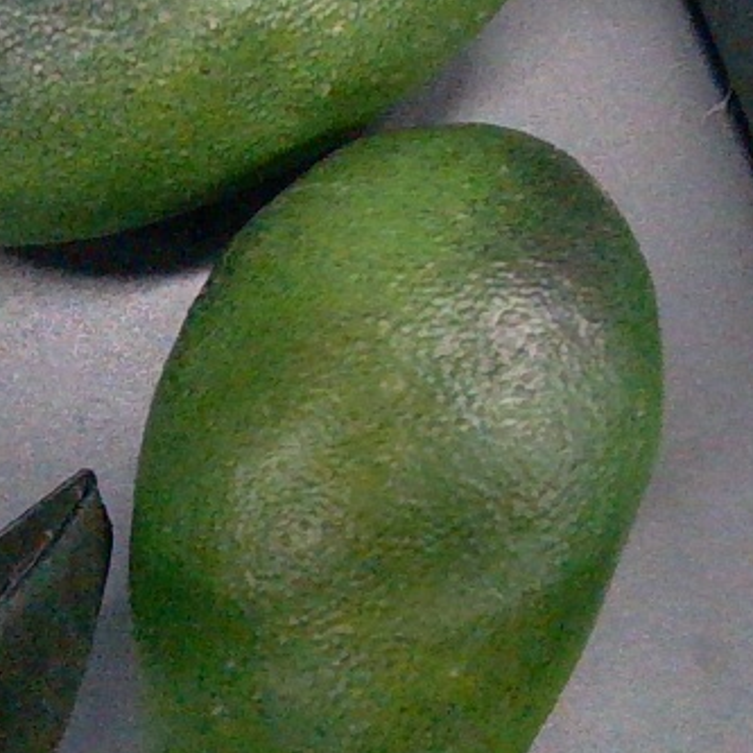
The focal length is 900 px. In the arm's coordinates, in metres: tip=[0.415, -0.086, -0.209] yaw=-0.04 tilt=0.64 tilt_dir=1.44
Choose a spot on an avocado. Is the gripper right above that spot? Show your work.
Avocado: at (399, 489)
Going straight down, the gripper lands at: (459, 496)
Offset right in the picture ≈ -0.008 m
Offset up in the picture ≈ 0.003 m
Picture right, in the arm's axes = (cos(yaw), sin(yaw)) = (cos(-0.04), sin(-0.04)) = (0.999, -0.040)
Picture up, in the arm's axes = (-sin(yaw), cos(yaw)) = (0.040, 0.999)
Move = offset right · picture right + offset up · picture up = -0.008 · (0.999, -0.040) + 0.003 · (0.040, 0.999) = (-0.008, 0.003) m
New position = tip + move = (0.415, -0.086) + (-0.008, 0.003) = (0.407, -0.083) m
Distance to move = √((-0.008)² + 0.003²) = 0.009 m
Lined up (within 0.02 m)? 0.009 < 0.02, so yes
